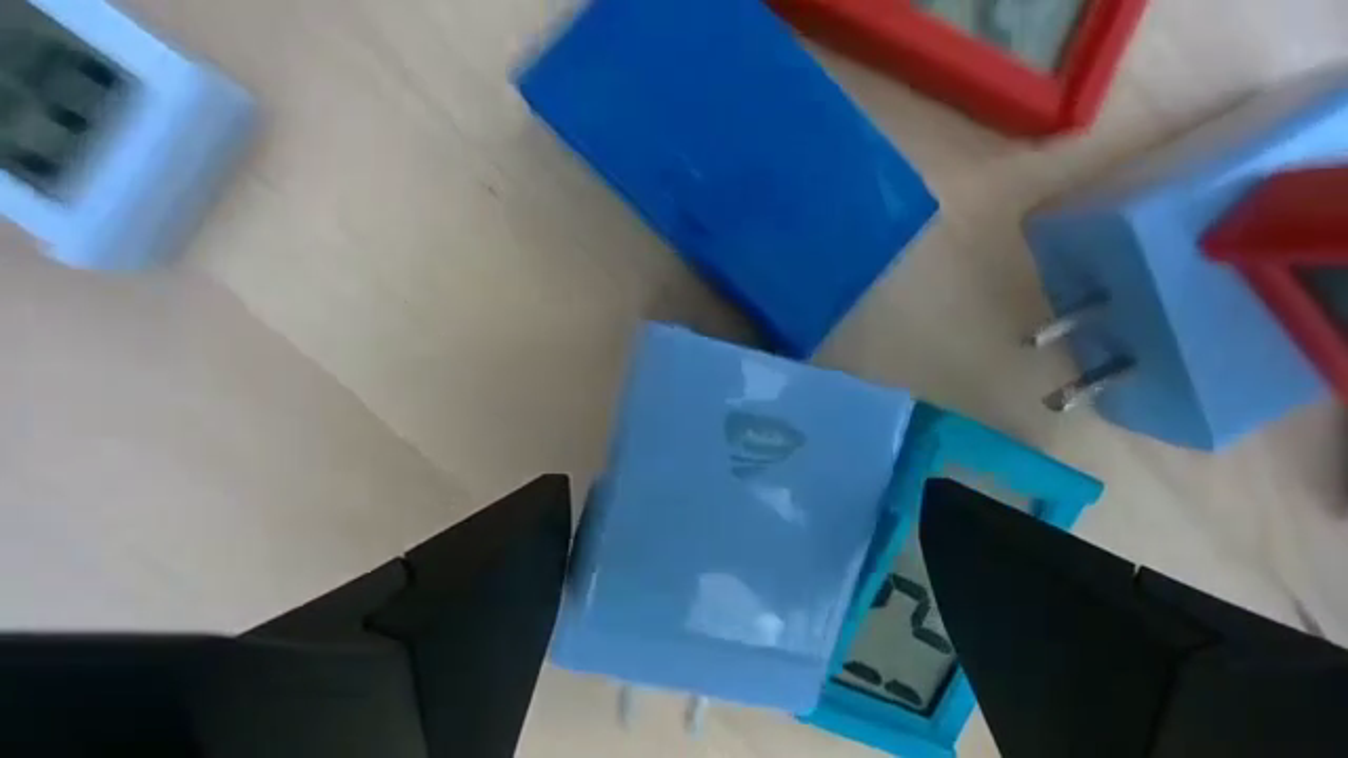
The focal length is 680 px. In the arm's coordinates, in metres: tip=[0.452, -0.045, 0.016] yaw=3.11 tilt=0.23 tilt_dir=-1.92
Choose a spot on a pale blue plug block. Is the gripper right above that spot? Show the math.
Pale blue plug block: pixel (727, 540)
Going straight down, the gripper lands at: (743, 504)
Offset right in the image ~ -0.004 m
Offset up in the image ~ -0.002 m
Image right, in the arm's axes = (cos(yaw), sin(yaw)) = (cos(3.11), sin(3.11)) = (-1.000, 0.032)
Image up, in the arm's axes = (-sin(yaw), cos(yaw)) = (-0.032, -1.000)
Move = offset right * image right + offset up * image up = -0.004 * (-1.000, 0.032) + (-0.002) * (-0.032, -1.000) = (0.004, 0.002) m
New position = tip + move = (0.452, -0.045) + (0.004, 0.002) = (0.456, -0.043) m
Distance to move = sqrt(0.004**2 + 0.002**2) = 0.004 m
Lined up (within 0.02 m)? 0.004 < 0.02, so yes
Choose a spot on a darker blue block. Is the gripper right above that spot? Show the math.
Darker blue block: pixel (727, 169)
Going straight down, the gripper lands at: (743, 504)
Offset right in the image ~ -0.003 m
Offset up in the image ~ 0.052 m
Image right, in the arm's axes = (cos(yaw), sin(yaw)) = (cos(3.11), sin(3.11)) = (-1.000, 0.032)
Image up, in the arm's axes = (-sin(yaw), cos(yaw)) = (-0.032, -1.000)
Move = offset right * image right + offset up * image up = -0.003 * (-1.000, 0.032) + 0.052 * (-0.032, -1.000) = (0.001, -0.052) m
New position = tip + move = (0.452, -0.045) + (0.001, -0.052) = (0.453, -0.097) m
Distance to move = sqrt(0.001**2 + (-0.052)**2) = 0.052 m
Lined up (within 0.02 m)? 0.052 >= 0.02, so no
